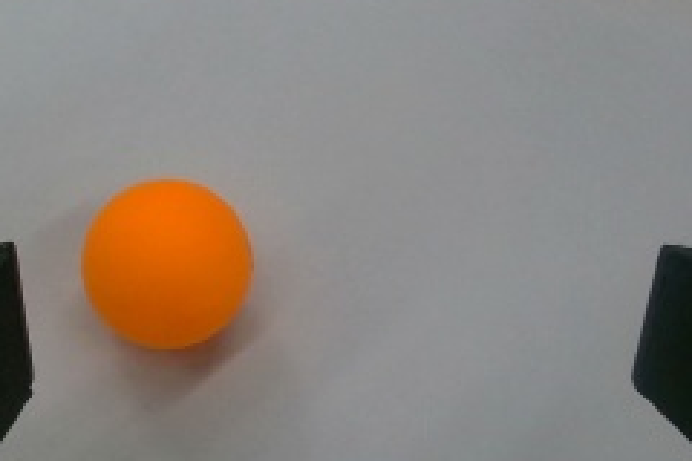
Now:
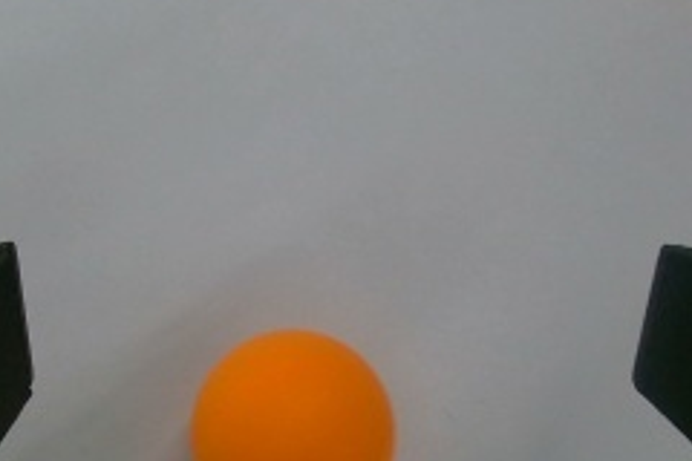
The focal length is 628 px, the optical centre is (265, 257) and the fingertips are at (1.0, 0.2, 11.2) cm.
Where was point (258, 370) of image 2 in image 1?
[137, 206]
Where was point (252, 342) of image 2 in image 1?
[136, 192]
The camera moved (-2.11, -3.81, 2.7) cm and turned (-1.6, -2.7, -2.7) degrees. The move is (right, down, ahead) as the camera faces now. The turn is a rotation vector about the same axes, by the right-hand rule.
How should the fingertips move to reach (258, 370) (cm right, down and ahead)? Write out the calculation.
Same point in image 1: (137, 206)
Lens distortion: small
With the camera's turn undone = (137, 206) rotated by (1.6, 2.7, 2.7) degrees = (170, 184)
Parallax in y = 184 - 370 = -186 px
Pixels from centre = 184 - 257 = -73 px
Depth = (focal length · move down - pixels from centre · move ahead) / parallax = (628 · (-3.81) - (-73) · 2.7) / (-186) = (-2392.68 - (-197.1)) / (-186) = -2195.58 / (-186) = 11.8 cm
Right of the camera = (x - centre x) · depth / focal length = (258 - 265) · 11.8 / 628 = -0.1 cm
Down from the camera = (y - centre y) · depth / focal length = (370 - 257) · 11.8 / 628 = 2.1 cm
From the fingertips = (right, down, depth) - fingertips = (-0.1, 2.1, 11.8) - (1.0, 0.2, 11.2) = (-1.1, 1.9, 0.6) cm
Between the fingers? no
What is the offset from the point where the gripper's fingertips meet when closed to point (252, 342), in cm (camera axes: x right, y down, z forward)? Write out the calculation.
Same point in image 1: (136, 192)
Lens distortion: small
With the camera's turn undone = (136, 192) rotated by (1.6, 2.7, 2.7) degrees = (170, 170)
Parallax in y = 170 - 342 = -172 px
Pixels from centre = 170 - 257 = -87 px
Depth = (focal length · move down - pixels from centre · move ahead) / parallax = (628 · (-3.81) - (-87) · 2.7) / (-172) = (-2392.68 - (-234.9)) / (-172) = -2157.78 / (-172) = 12.5 cm
Right of the camera = (x - centre x) · depth / focal length = (252 - 265) · 12.5 / 628 = -0.3 cm
Down from the camera = (y - centre y) · depth / focal length = (342 - 257) · 12.5 / 628 = 1.7 cm
From the fingertips = (right, down, depth) - fingertips = (-0.3, 1.7, 12.5) - (1.0, 0.2, 11.2) = (-1.3, 1.5, 1.3) cm
Between the fingers? no
